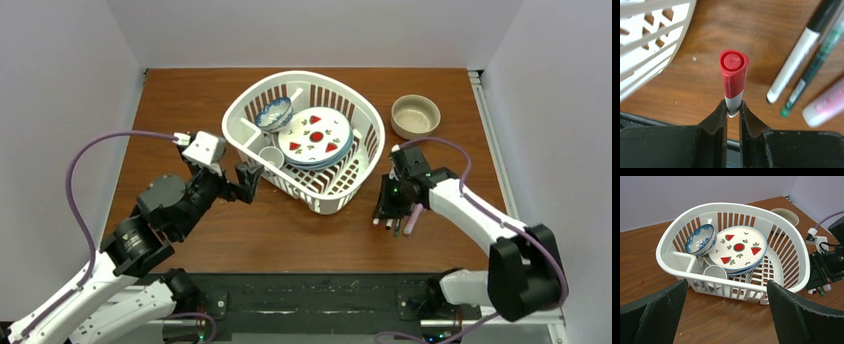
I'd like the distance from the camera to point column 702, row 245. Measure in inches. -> roughly 18.9 inches
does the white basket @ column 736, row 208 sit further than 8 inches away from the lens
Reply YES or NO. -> YES
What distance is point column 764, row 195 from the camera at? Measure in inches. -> roughly 32.2 inches
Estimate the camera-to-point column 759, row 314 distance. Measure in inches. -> roughly 16.9 inches
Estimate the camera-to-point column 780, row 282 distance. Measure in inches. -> roughly 18.8 inches
